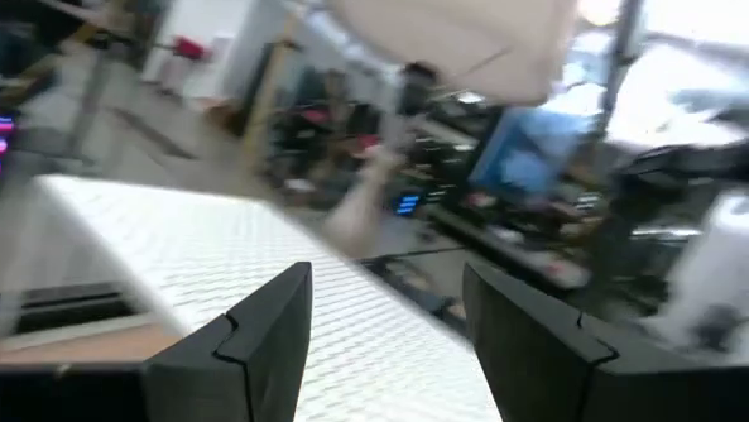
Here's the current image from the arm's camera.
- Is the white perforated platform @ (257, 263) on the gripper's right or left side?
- left
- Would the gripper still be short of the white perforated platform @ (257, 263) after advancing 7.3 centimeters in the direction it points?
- yep
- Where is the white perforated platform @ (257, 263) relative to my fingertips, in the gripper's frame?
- left by 7.7 centimeters, down by 8.5 centimeters and forward by 16.6 centimeters
